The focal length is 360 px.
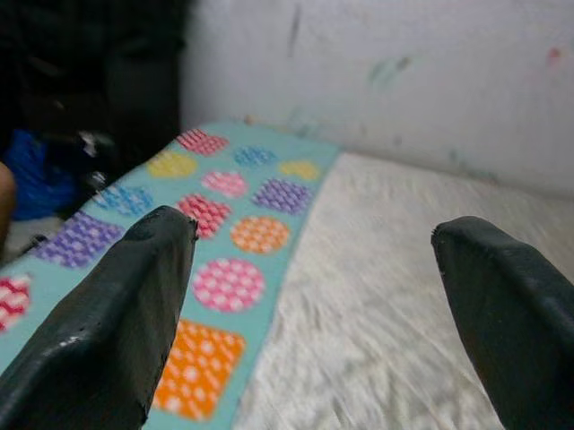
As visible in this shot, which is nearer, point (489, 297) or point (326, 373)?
point (489, 297)

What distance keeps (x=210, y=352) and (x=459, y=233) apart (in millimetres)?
529

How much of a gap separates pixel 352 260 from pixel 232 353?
1.071 feet

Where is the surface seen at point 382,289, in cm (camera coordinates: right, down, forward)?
(18.6, 15.3, 70.8)

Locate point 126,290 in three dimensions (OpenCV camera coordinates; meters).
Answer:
(-0.027, 0.014, 0.063)

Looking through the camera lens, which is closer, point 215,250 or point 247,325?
point 247,325

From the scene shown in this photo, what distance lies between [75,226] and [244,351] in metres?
0.453

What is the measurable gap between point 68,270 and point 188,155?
1.592 feet

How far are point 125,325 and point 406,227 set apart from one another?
2.948ft

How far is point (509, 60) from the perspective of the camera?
103.0 centimetres

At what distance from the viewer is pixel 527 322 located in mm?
65

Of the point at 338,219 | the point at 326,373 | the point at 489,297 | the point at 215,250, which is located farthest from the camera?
the point at 338,219

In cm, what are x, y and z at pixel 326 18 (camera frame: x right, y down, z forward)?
(12.4, -57.5, 110.2)

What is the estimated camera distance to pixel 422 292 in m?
0.713

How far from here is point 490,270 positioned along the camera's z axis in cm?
7.6

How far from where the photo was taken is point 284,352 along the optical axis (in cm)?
56.8

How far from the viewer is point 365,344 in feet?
1.954

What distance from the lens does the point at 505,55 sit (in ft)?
3.373

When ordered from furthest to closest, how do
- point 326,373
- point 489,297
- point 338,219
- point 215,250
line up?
point 338,219
point 215,250
point 326,373
point 489,297

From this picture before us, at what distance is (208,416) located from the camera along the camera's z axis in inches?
18.61

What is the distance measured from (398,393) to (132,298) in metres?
0.561

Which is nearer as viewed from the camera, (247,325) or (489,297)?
(489,297)

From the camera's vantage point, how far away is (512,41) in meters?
1.008
